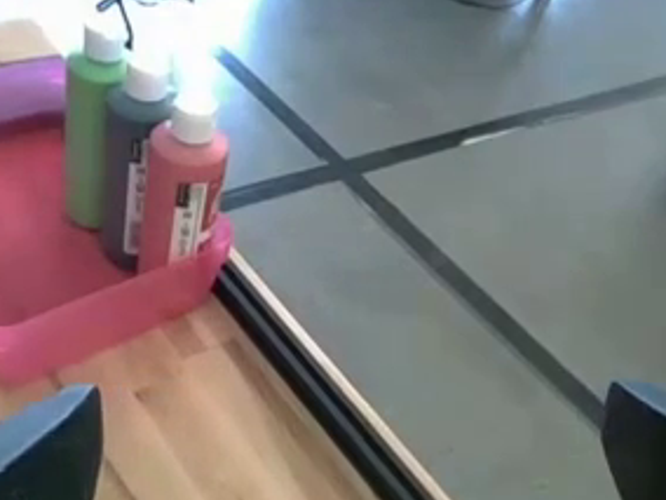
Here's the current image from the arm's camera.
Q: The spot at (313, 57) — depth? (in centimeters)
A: 266.4 cm
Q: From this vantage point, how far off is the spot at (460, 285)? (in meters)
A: 1.970 m
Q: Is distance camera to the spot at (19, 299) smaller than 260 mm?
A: no
